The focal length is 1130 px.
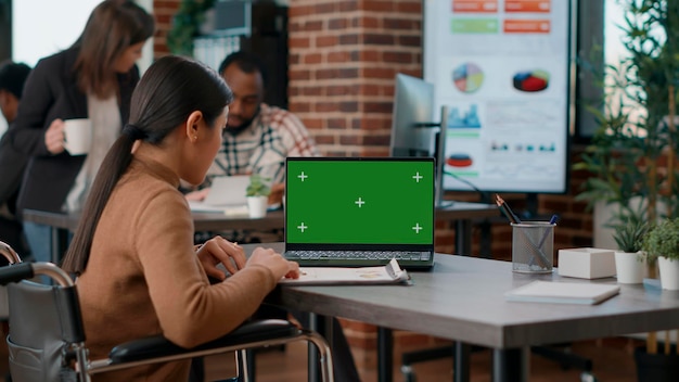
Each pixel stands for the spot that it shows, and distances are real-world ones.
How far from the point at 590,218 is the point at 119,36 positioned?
8.11 feet

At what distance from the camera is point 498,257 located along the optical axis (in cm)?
562

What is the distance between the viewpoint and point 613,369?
504 centimetres

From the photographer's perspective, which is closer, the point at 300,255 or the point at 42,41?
the point at 300,255

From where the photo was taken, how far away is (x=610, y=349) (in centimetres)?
541

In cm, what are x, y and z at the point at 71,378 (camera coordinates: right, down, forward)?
(-50, 35, 209)

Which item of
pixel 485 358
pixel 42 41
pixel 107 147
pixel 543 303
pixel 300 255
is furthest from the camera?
pixel 42 41

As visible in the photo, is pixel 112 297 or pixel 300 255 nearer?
pixel 112 297

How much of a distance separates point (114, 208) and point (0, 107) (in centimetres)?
349

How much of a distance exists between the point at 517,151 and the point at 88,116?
1908 millimetres

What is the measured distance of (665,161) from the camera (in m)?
5.04

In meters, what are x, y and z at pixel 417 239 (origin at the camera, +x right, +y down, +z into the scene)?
(0.18, 0.11, 2.67)

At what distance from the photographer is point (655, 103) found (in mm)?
4496

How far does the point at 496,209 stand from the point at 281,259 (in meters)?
2.31

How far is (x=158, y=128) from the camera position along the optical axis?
227 cm

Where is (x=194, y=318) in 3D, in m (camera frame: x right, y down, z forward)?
(-0.26, 0.23, 2.04)

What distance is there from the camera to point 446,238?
5.40 metres

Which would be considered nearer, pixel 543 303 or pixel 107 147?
pixel 543 303

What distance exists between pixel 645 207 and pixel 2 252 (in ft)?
10.0

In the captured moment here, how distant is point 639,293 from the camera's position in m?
2.23

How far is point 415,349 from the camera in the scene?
209 inches

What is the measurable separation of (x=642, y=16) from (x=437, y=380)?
5.74 ft

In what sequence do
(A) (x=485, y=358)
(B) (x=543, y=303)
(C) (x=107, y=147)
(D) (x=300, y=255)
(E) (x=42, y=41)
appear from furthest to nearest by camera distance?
(E) (x=42, y=41)
(A) (x=485, y=358)
(C) (x=107, y=147)
(D) (x=300, y=255)
(B) (x=543, y=303)
